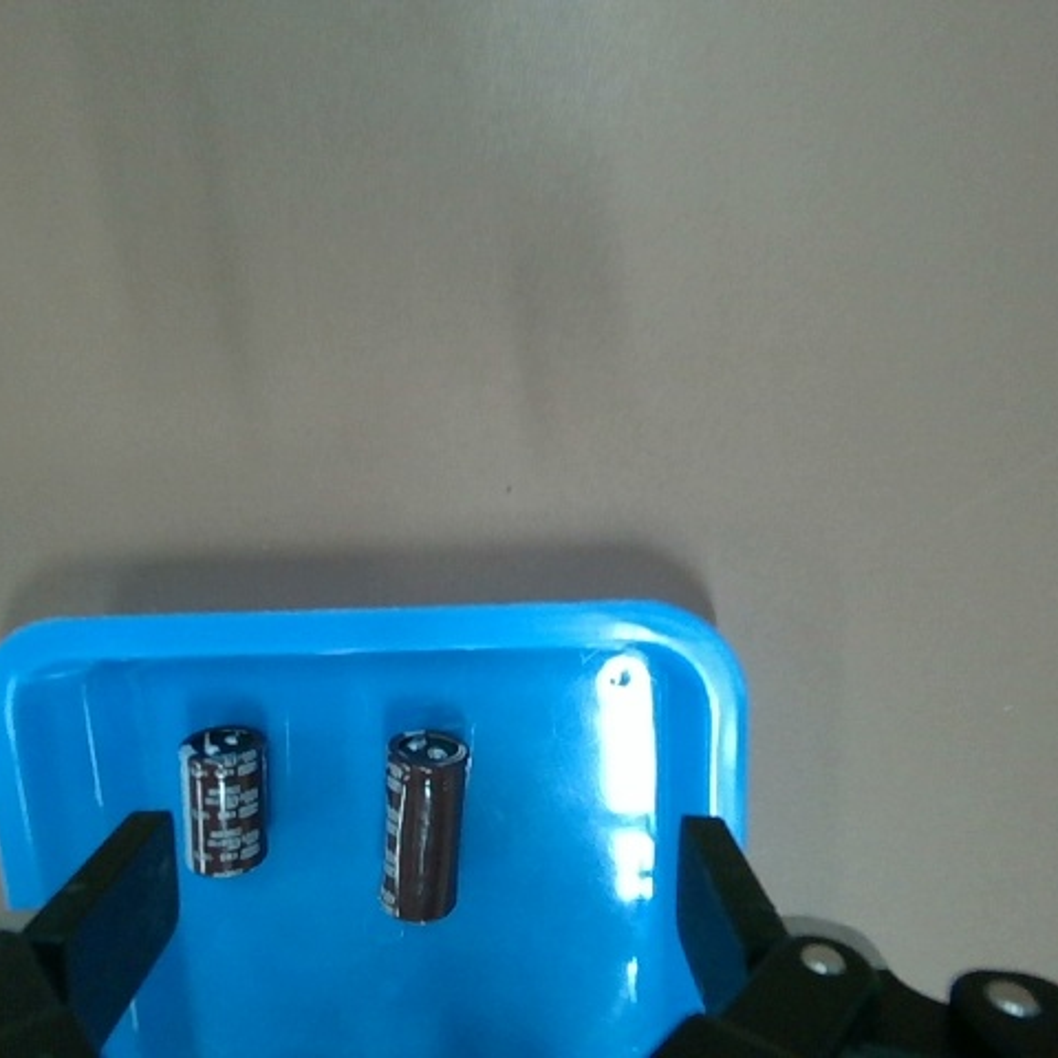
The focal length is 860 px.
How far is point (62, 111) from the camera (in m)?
0.28
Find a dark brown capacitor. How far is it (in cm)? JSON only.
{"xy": [426, 761], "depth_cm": 29.2}
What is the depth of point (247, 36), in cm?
27.5
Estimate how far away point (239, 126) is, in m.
0.28
